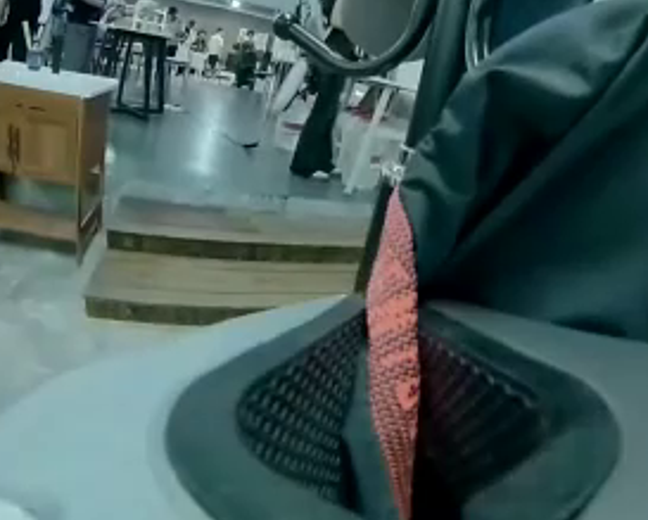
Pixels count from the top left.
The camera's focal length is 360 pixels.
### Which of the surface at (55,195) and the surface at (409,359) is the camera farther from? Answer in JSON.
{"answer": "surface at (55,195)"}

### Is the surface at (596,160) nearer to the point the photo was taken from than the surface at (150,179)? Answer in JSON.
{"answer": true}

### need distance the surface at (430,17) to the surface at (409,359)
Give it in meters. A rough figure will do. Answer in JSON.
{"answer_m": 0.17}

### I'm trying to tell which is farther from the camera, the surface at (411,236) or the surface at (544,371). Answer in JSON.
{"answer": "surface at (411,236)"}

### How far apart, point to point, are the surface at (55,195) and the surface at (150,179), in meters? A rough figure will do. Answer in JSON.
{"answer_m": 0.64}

